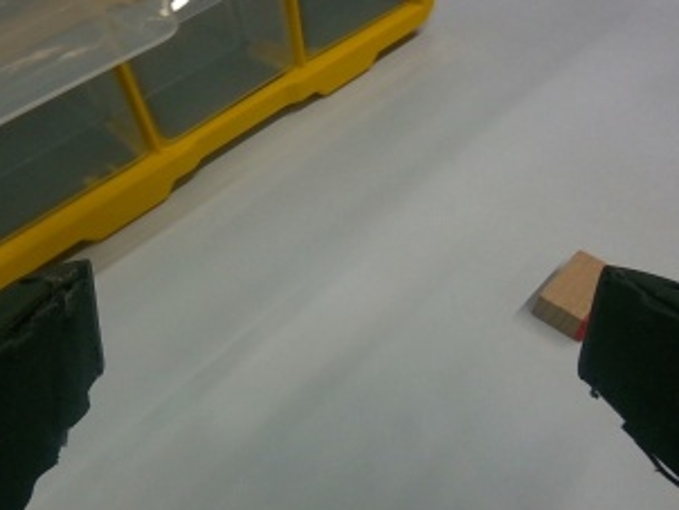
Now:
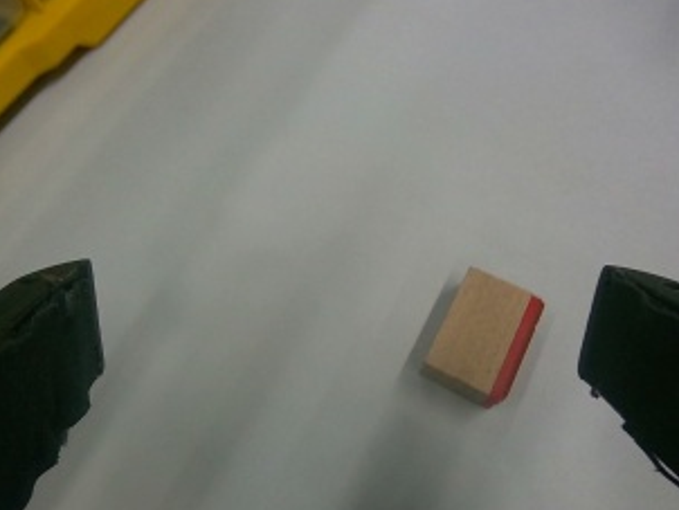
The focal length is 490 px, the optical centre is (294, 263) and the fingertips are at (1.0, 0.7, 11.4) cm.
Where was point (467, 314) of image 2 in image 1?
[573, 275]
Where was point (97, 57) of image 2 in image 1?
[326, 102]
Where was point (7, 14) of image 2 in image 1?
[281, 66]
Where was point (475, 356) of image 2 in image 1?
[577, 296]
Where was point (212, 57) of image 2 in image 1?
[406, 112]
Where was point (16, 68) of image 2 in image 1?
[278, 97]
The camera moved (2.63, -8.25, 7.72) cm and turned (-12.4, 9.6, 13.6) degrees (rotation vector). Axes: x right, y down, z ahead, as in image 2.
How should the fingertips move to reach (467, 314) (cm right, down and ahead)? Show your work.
In image 1: (573, 275)
Lens distortion: small
Without the rotation = (573, 275) rotated by (12.4, -9.6, -13.6) degrees = (463, 117)
Parallax in y = 117 − 314 = -197 px
Pixels from centre = 117 − 263 = -146 px
Depth = (focal length × move down − pixels from centre × move ahead) / parallax = (490 × (-8.25) − (-146) × 7.72) / (-197) = (-4042.5 − (-1127.12)) / (-197) = -2915.38 / (-197) = 14.8 cm
Right of the camera = (x − centre x) × depth / focal length = (467 − 294) × 14.8 / 490 = 5.2 cm
Down from the camera = (y − centre y) × depth / focal length = (314 − 263) × 14.8 / 490 = 1.5 cm
From the fingertips = (right, down, depth) − fingertips = (5.2, 1.5, 14.8) − (1.0, 0.7, 11.4) = (4.2, 0.8, 3.4) cm
Is that point where the fingertips would close? no
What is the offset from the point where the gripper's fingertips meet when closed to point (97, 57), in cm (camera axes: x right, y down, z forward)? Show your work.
In image 1: (326, 102)
Lens distortion: small
Without the rotation = (326, 102) rotated by (12.4, -9.6, -13.6) degrees = (186, -21)
Parallax in x = 186 − 97 = 89 px
Pixels from centre = 186 − 294 = -108 px
Depth = (focal length × move right − pixels from centre × move ahead) / parallax = (490 × 2.63 − (-108) × 7.72) / 89 = (1288.7 − (-833.76)) / 89 = 2122.46 / 89 = 23.8 cm
Right of the camera ≈ -9.7 cm
Down from the camera ≈ -10.1 cm
From the fingertips = (right, down, depth) − fingertips = (-9.7, -10.1, 23.8) − (1.0, 0.7, 11.4) = (-10.7, -10.8, 12.4) cm
Is that point where the fingertips would close? no
